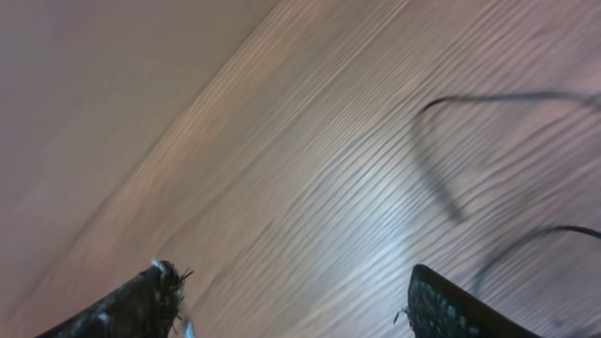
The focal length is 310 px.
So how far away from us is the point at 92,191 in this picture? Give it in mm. Around 534 millimeters.
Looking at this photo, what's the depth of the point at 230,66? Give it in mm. Around 496 millimeters.
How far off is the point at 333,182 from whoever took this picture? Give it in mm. Around 392 millimeters.
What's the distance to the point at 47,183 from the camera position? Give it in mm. Around 467 millimeters.
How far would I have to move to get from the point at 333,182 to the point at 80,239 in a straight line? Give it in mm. Around 511 millimeters.
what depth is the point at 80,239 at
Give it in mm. Around 576 millimeters.
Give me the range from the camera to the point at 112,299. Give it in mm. Around 67 millimeters.
